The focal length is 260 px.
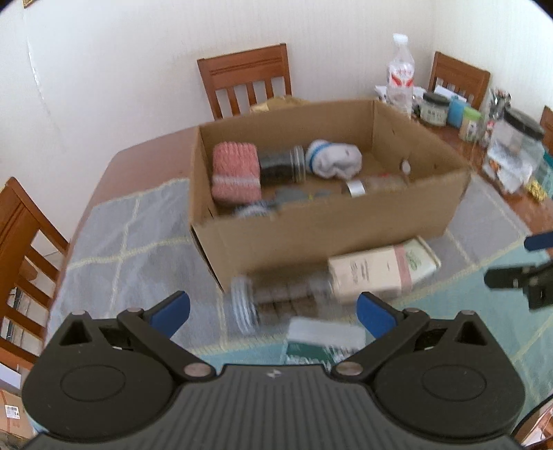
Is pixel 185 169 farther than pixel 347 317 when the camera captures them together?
Yes

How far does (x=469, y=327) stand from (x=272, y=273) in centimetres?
18.0

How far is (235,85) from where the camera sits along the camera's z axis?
95.5cm

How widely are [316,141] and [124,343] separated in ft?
1.252

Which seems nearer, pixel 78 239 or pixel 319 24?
pixel 78 239

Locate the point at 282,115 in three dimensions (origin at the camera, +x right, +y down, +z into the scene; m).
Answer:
(0.013, -0.172, 0.349)

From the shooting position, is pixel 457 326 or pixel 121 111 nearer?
pixel 457 326

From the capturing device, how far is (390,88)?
1.492 feet

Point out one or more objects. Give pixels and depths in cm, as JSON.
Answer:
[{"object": "green-and-white flat packet", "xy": [323, 341], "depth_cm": 18.1}, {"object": "open brown cardboard box", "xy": [321, 228], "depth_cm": 21.3}, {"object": "metal lid", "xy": [244, 306], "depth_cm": 20.7}]

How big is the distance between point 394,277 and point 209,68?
104.4 cm

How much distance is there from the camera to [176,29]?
0.756 m

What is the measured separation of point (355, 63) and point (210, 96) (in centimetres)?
72.8

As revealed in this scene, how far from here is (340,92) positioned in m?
1.128

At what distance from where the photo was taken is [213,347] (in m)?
0.226

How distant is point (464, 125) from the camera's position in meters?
0.445

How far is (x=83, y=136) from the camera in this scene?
3.073 feet

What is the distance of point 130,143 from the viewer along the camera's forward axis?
3.457 feet

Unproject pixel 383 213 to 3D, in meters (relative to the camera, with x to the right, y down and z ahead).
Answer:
(0.099, -0.018, 0.216)
